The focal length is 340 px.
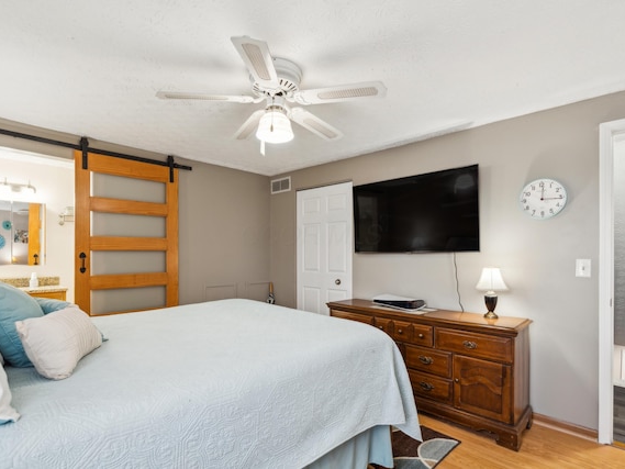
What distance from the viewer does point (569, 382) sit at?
100.0 inches

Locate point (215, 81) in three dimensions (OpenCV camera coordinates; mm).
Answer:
(-640, -1009, 2263)

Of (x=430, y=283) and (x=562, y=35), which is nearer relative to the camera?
(x=562, y=35)

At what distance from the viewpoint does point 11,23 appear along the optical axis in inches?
67.1

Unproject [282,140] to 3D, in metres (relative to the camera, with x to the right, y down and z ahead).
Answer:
(-0.19, -0.59, 2.16)

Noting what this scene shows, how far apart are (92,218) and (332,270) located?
8.74ft

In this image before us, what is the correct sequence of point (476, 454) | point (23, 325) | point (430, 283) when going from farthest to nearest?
1. point (430, 283)
2. point (476, 454)
3. point (23, 325)

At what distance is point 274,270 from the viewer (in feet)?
16.4

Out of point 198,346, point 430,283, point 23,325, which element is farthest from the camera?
point 430,283

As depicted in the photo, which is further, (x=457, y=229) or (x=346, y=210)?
(x=346, y=210)

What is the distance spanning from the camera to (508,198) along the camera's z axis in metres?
2.86

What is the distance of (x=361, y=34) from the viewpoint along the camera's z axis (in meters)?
1.79

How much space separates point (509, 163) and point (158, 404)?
3.00 meters

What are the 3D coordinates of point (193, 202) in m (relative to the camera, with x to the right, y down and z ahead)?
(-1.46, -0.39, 4.22)

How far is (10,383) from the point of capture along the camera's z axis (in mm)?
1224

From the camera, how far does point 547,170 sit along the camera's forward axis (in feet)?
8.80

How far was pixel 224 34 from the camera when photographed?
1778mm

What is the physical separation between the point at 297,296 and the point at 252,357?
125 inches

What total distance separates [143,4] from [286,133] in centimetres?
93

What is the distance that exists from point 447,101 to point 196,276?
3307mm

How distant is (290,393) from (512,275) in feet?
7.37

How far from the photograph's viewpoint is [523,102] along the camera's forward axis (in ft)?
8.54
